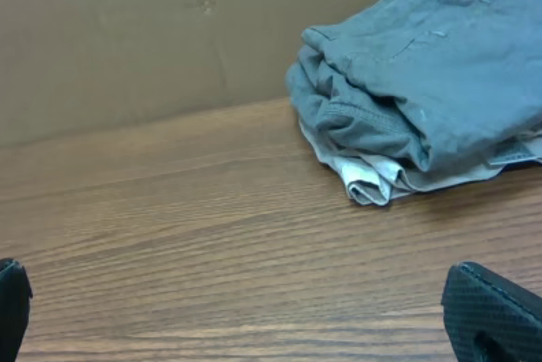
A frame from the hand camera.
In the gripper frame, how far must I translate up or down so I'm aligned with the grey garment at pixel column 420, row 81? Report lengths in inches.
down 2.1in
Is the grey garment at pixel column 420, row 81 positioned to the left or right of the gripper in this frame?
right
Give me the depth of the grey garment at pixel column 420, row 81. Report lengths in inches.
14.7in
